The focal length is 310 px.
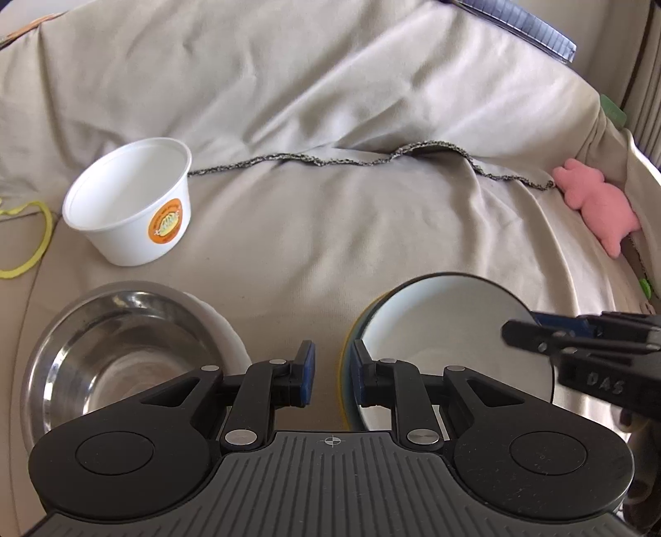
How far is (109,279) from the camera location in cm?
26.2

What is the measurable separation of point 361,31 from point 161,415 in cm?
44.4

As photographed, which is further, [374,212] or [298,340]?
[374,212]

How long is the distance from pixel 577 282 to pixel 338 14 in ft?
1.671

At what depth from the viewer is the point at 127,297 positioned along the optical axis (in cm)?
18.3

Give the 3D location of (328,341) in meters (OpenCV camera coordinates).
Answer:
(-0.003, 0.059, 0.255)

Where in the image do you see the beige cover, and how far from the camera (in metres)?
[330,207], 0.360 metres

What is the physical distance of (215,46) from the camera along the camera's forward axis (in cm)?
28.8

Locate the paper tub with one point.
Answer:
[132, 207]

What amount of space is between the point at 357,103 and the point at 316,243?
0.742ft

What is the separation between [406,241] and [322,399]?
0.201 metres

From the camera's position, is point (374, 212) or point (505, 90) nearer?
point (374, 212)

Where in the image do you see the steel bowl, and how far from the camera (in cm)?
[124, 343], 19.6 cm

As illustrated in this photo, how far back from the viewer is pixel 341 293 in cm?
28.6

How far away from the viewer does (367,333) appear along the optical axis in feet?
0.576

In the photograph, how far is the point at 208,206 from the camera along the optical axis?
0.333m

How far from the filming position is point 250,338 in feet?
0.809

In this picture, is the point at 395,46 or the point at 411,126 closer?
the point at 395,46

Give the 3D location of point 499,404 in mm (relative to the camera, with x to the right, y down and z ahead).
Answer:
(48, 38, 73)

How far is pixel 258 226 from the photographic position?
1.063 ft
